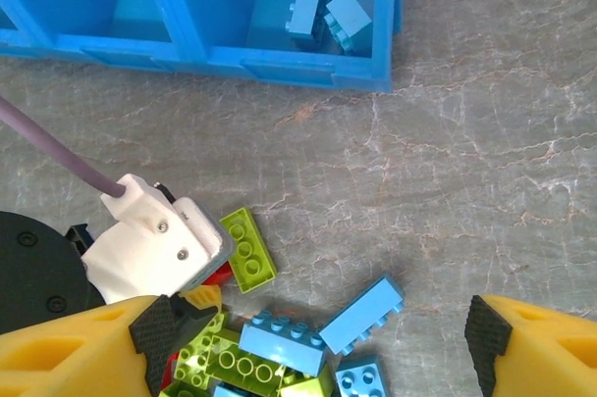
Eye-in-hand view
The green brick at pixel (250, 262): move left or right to align with the gripper?
right
Is the green brick at pixel (250, 262) sitting left or right of the light blue brick at pixel (362, 384) in the photo?
left
Is it true that advancing the gripper 40 centimetres would make its fingertips overshoot the green brick at pixel (250, 262)?
yes
Is the light blue brick at pixel (362, 384) down or up from the green brick at pixel (250, 262), going by the image?
down
